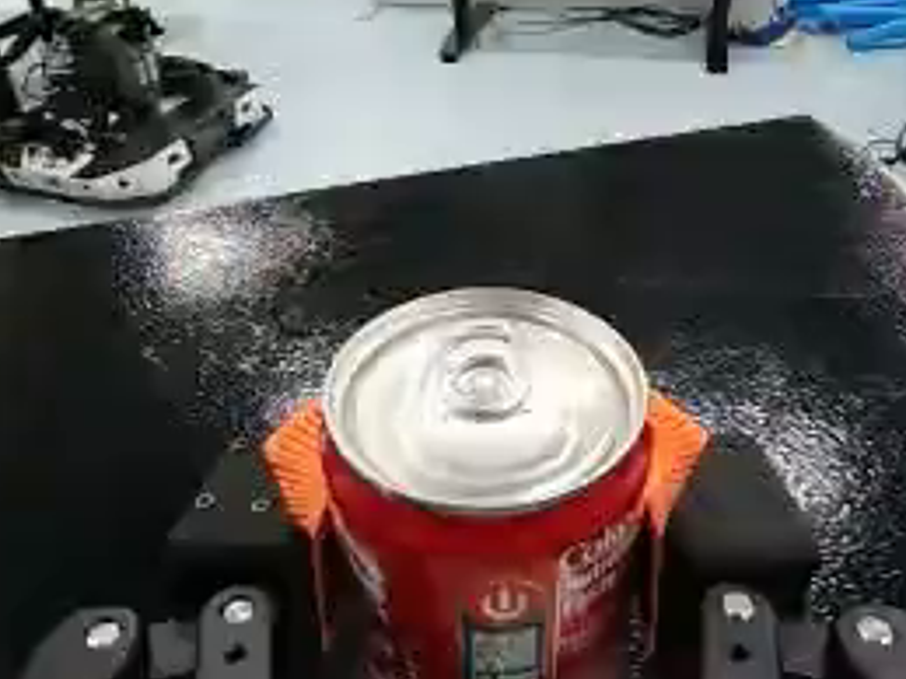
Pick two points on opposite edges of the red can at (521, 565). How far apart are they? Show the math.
Physical size ≈ 4.6 cm
Opposite edges: (351, 565), (631, 565)
Size in pixels = 631 - 351 = 280 px
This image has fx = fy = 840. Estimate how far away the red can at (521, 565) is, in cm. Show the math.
Depth = focal length · physical size / size in pixels = 840 · 4.6 / 280 = 13.8 cm
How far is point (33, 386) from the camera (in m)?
0.304
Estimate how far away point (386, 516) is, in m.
0.127
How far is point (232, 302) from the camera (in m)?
0.347
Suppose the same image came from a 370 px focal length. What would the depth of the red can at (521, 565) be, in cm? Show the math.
Depth = focal length · physical size / size in pixels = 370 · 4.6 / 280 = 6.1 cm
